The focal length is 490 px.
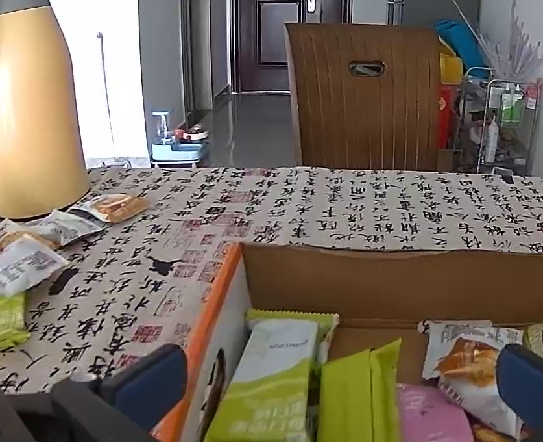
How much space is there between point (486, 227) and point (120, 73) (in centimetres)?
252.4

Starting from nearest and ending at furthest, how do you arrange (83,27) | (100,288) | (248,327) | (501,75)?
(248,327) < (100,288) < (501,75) < (83,27)

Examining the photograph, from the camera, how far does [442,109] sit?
1820mm

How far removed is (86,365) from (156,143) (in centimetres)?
264.9

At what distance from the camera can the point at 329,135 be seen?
1136 mm

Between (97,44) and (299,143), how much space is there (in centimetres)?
194.8

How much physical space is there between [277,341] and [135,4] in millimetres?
2600

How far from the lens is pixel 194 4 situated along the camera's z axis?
3651 millimetres

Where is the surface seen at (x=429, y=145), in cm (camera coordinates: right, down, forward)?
(39.7, -19.3, 117.9)

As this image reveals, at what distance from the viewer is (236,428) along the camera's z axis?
8.20 inches

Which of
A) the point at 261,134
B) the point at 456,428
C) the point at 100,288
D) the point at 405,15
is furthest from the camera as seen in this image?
the point at 261,134

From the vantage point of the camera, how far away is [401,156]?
1180 millimetres

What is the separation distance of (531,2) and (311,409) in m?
2.261

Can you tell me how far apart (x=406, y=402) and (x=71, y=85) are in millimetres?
522

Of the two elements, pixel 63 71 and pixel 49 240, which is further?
pixel 63 71

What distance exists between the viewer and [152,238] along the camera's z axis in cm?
48.9

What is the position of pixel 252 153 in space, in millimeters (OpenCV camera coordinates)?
(-127, -425, 3038)

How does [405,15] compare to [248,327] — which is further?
[405,15]

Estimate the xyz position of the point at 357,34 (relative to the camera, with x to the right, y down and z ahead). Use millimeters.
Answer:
(198, -455, 1107)

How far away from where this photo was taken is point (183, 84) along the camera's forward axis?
3425 millimetres

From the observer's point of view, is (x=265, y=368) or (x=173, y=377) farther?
(x=265, y=368)

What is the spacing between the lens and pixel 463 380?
243 millimetres

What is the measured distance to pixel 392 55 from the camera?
1.118 m
